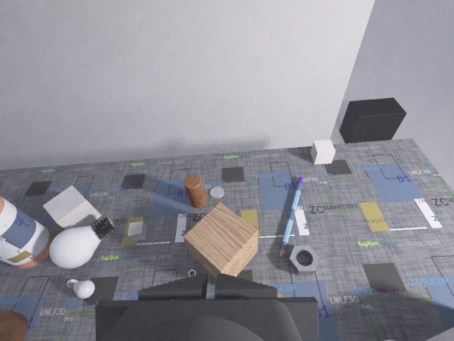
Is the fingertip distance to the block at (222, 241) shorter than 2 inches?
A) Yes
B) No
B
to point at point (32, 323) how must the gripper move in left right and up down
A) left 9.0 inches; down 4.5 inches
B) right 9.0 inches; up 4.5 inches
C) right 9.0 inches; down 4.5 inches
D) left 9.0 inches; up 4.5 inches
A
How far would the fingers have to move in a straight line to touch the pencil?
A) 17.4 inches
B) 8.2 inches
B
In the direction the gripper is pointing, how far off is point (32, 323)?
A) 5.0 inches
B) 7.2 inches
A
